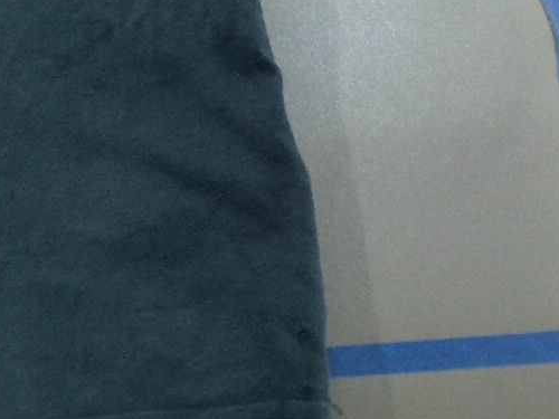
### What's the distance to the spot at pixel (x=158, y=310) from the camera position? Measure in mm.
Roughly 172 millimetres

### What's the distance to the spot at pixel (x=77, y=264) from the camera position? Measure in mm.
Roughly 178 millimetres

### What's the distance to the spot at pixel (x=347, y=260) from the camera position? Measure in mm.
Roughly 181 millimetres

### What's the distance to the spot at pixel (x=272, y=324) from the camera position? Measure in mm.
Roughly 166 millimetres

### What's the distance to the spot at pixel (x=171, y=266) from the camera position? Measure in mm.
Roughly 176 millimetres

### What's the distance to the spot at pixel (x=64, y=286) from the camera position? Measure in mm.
Roughly 176 millimetres

